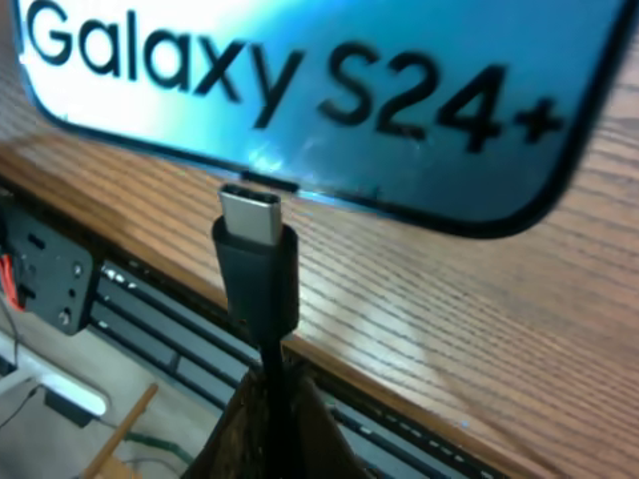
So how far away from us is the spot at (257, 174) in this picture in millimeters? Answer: The distance between the lens and the spot at (257, 174) is 56 mm.
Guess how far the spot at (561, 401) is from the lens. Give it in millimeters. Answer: The distance from the camera to the spot at (561, 401) is 230 mm.
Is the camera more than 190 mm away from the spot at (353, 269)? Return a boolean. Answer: True
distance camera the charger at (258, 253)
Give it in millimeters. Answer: The distance between the lens and the charger at (258, 253) is 79 mm.
